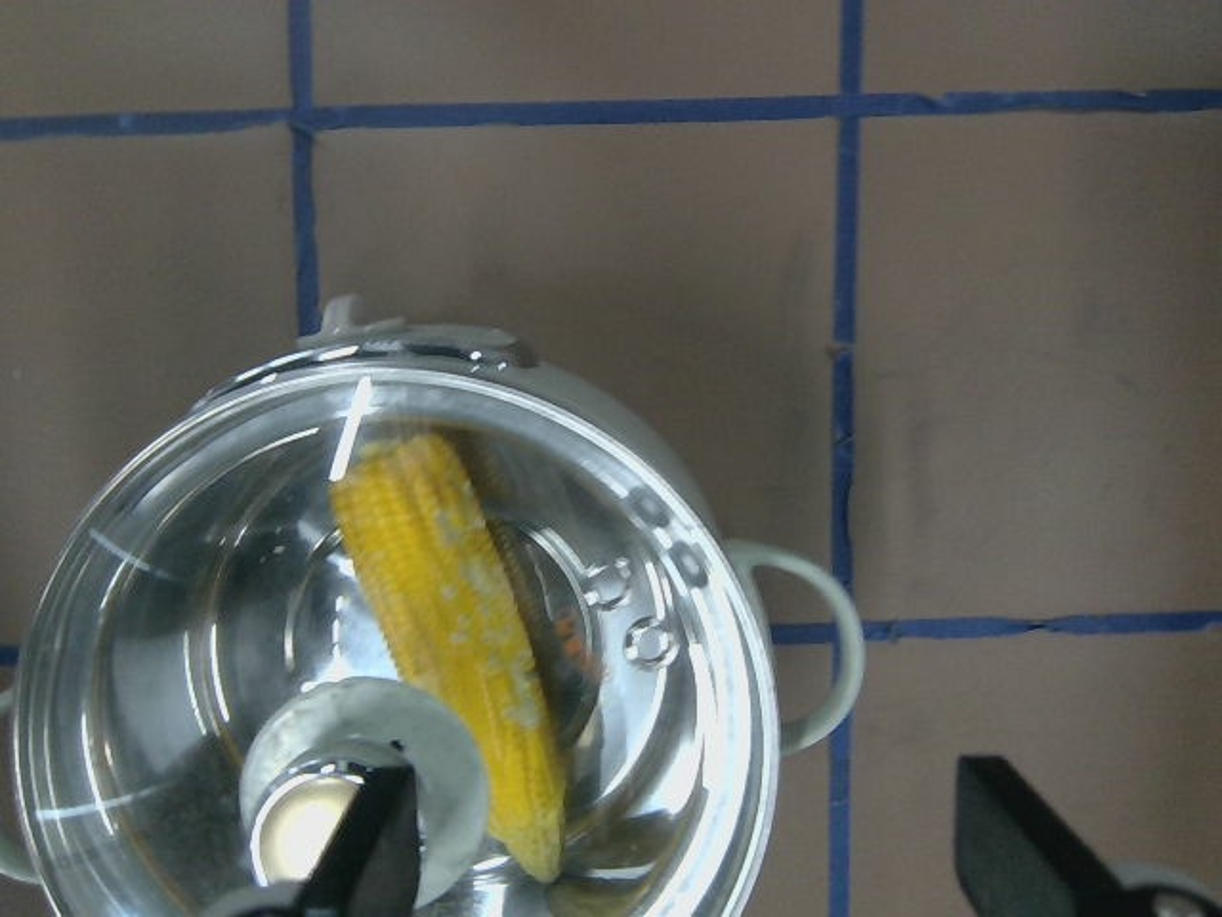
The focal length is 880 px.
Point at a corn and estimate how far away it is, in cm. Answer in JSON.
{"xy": [449, 614], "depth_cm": 31.5}
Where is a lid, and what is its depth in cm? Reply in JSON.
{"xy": [191, 652], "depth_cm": 33.3}
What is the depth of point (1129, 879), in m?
0.423
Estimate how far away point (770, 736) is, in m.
0.280
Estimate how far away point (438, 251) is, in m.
0.393
